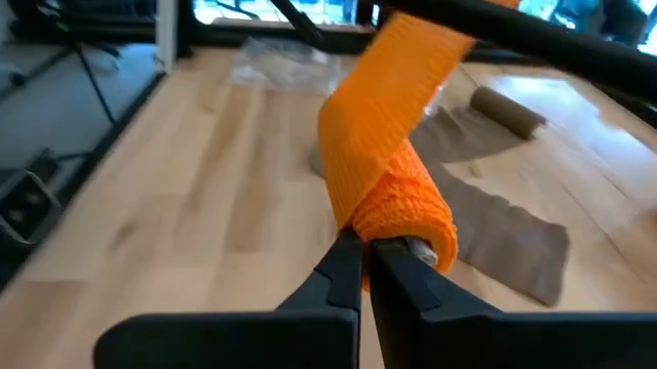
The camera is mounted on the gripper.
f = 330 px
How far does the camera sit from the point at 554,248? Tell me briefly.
About 29.4 centimeters from the camera.

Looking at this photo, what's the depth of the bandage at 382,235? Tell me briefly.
About 9.6 centimeters.

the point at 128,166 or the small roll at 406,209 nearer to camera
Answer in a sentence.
I'd say the small roll at 406,209.

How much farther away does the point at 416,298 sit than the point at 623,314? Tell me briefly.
2.7 centimeters behind.

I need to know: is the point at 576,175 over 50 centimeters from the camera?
No

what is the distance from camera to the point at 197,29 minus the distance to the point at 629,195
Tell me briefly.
Looks like 19.8 centimeters.

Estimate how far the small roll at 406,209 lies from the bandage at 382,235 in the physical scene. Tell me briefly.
Close to 1.0 centimeters.

